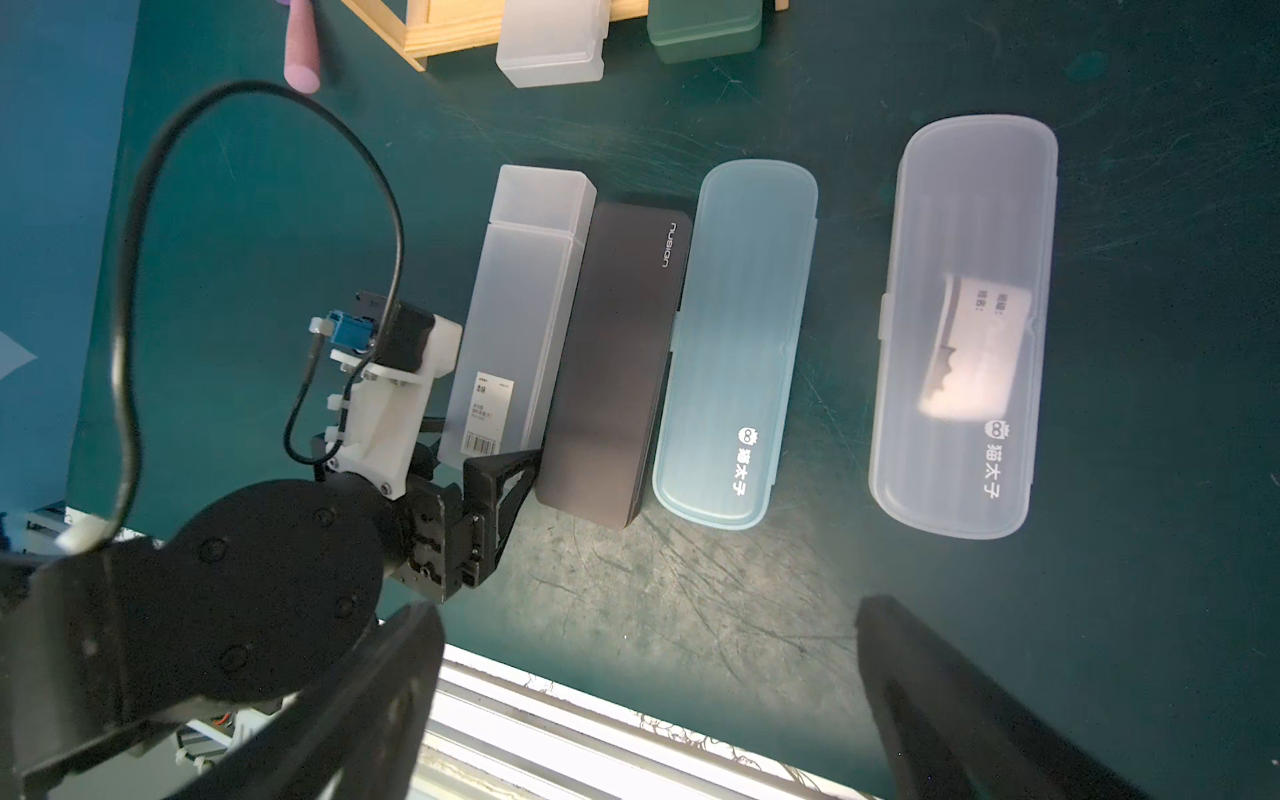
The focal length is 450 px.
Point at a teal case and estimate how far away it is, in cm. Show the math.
Position in the image: (735, 335)
Opposite edges: (674, 332), (794, 352)
Apparent span = sqrt((794 - 674)^2 + (352 - 332)^2) = 122 px
Real span ≈ 7.6 cm
Depth = focal length * real span / apparent span = 450 * 7.6 / 122 = 28.0 cm
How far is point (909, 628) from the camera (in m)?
0.086
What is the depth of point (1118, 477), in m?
0.238
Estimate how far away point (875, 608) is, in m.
0.096
